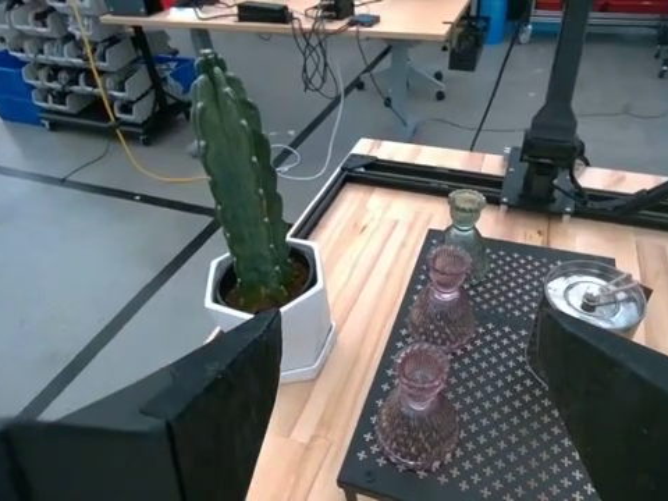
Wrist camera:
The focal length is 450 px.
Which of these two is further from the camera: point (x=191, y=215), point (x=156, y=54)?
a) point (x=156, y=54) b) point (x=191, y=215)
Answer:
a
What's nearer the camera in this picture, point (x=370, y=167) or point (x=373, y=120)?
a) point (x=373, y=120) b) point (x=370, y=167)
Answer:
b
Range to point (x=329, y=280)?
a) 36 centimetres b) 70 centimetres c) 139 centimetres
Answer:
b
